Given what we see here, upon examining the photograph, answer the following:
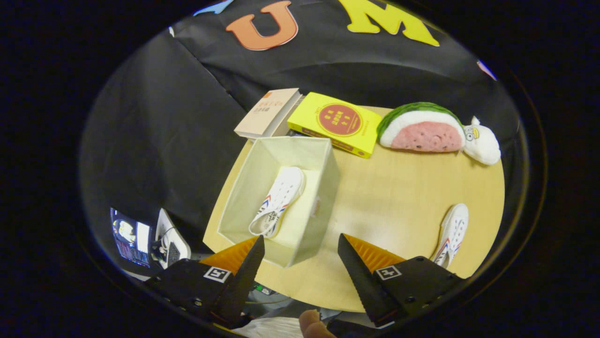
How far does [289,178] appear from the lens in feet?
1.543

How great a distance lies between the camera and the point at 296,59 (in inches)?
17.44

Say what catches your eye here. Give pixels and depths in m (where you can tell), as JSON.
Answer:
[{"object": "small white plush", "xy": [483, 143]}, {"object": "laptop", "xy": [133, 237]}, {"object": "watermelon plush", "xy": [422, 129], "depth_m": 0.299}, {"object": "round wooden table", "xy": [398, 192], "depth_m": 0.364}, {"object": "yellow book", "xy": [337, 123], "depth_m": 0.447}, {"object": "pale fabric storage box", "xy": [243, 188], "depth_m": 0.389}]

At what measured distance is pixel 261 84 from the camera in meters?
0.626

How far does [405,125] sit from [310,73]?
0.449 meters

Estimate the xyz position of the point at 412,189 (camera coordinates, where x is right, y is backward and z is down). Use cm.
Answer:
(31.3, -35.1, 5.9)

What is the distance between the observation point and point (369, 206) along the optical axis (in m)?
0.376

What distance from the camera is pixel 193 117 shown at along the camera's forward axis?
0.617 metres

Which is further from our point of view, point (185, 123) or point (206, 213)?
point (206, 213)

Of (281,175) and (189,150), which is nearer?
(281,175)

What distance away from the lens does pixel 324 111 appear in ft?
1.516

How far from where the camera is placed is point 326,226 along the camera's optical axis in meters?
0.377

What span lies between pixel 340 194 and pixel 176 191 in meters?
0.924

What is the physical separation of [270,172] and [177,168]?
2.159ft

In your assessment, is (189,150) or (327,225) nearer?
(327,225)

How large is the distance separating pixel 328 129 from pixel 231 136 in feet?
2.249

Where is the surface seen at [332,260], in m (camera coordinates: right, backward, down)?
(0.076, -0.341, 0.279)

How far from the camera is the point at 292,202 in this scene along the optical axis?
0.443m
